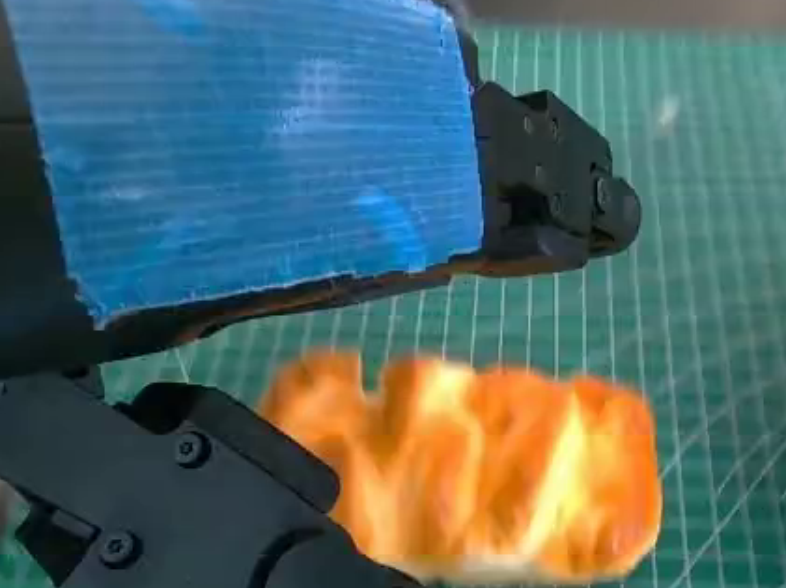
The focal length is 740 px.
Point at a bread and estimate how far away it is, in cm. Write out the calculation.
Position in the image: (495, 476)
Endpoints: (452, 581), (468, 367)
Span in pixels = √((468 − 452)² + (581 − 367)²) = 215 px
Physical span ≈ 5.6 cm
Distance from the camera = focal length × physical span / span in pixels = 740 × 5.6 / 215 = 19.3 cm
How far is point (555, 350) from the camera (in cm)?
24.9
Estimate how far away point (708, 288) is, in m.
0.26
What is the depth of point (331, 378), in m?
0.20
